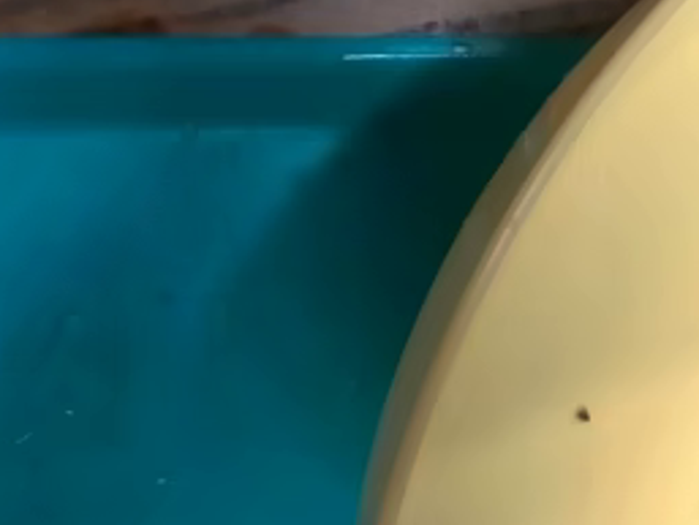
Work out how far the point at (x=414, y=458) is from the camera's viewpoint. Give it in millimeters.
Around 88 mm.
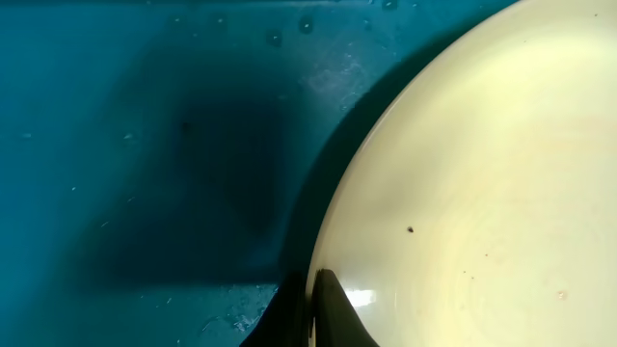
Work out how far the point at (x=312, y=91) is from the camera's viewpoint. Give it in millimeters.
Around 90 mm.
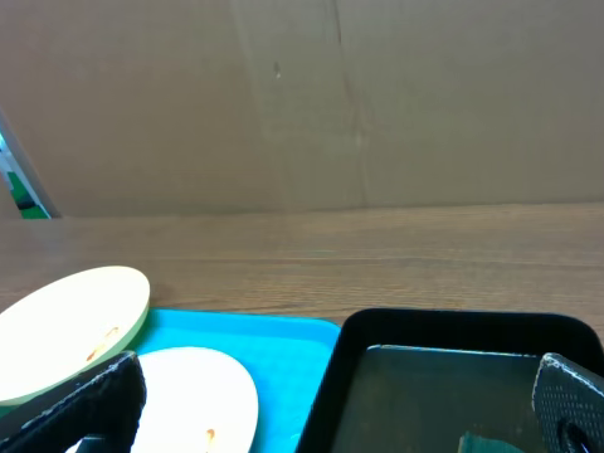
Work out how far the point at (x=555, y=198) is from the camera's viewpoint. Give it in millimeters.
Around 536 mm.
